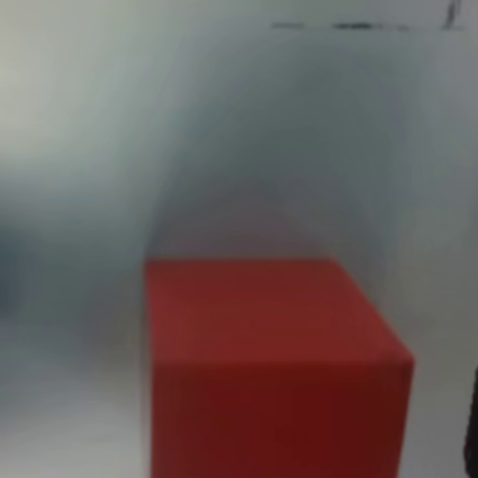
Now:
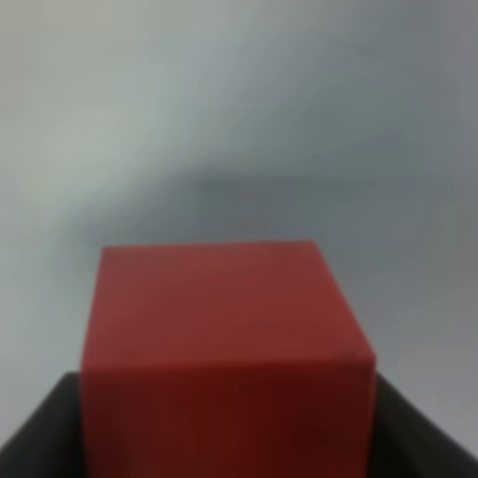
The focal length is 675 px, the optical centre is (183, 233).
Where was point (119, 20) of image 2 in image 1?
out of view
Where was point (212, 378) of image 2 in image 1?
moved
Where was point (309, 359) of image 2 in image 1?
moved
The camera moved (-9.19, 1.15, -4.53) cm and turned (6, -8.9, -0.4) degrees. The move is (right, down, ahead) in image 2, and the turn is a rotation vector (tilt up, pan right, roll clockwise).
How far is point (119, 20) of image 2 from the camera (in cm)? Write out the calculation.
Match in image 1: out of view, so can't triangulate
Depth ≈ 16.1 cm
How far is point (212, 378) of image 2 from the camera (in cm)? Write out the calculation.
Match in image 1: it moved, so can't triangulate
Depth ≈ 9.8 cm
